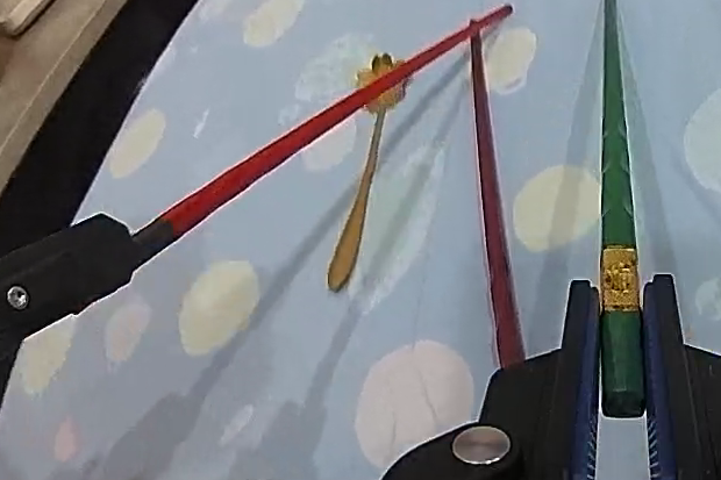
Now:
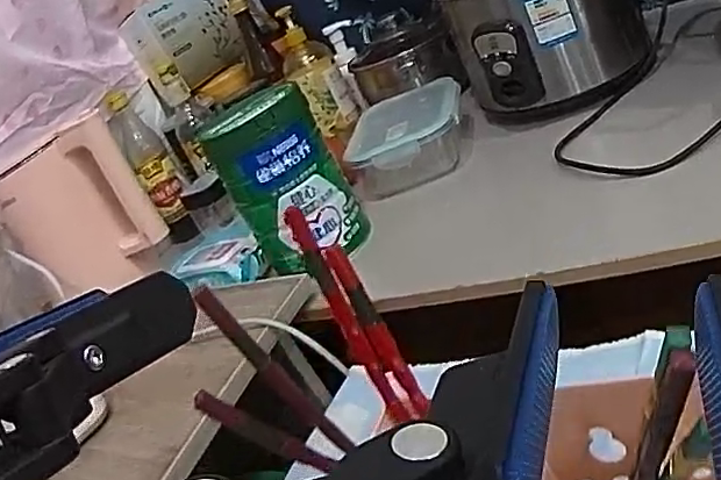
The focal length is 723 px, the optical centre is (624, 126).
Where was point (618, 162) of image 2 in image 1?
out of view
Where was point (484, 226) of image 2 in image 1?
out of view
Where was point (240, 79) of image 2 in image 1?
out of view
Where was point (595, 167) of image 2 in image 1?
out of view
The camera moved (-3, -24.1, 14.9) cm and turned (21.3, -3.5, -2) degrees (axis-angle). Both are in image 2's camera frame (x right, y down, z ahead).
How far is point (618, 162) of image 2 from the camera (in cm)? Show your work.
Match in image 1: out of view, so can't triangulate
Depth by eye ≈ 73.3 cm
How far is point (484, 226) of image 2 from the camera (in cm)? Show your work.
Match in image 1: out of view, so can't triangulate
Depth by eye ≈ 69.9 cm
